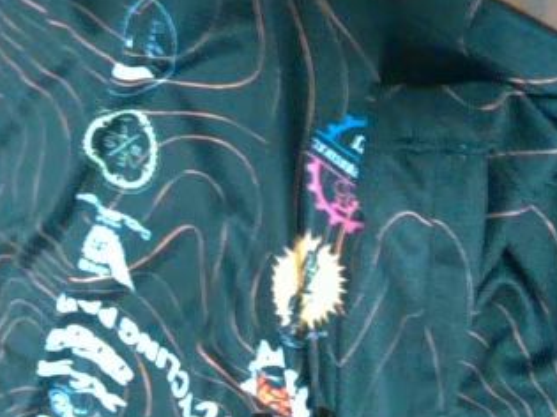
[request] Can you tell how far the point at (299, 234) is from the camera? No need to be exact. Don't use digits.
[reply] twenty-two centimetres
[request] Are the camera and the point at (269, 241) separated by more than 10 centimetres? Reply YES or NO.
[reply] YES
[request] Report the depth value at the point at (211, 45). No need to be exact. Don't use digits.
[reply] twenty-three centimetres
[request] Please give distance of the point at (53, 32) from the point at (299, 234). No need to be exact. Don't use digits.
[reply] sixteen centimetres
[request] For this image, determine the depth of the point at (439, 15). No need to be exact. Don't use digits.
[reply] eighteen centimetres
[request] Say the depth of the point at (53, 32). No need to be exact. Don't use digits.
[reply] twenty-eight centimetres
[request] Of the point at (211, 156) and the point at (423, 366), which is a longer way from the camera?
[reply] the point at (211, 156)
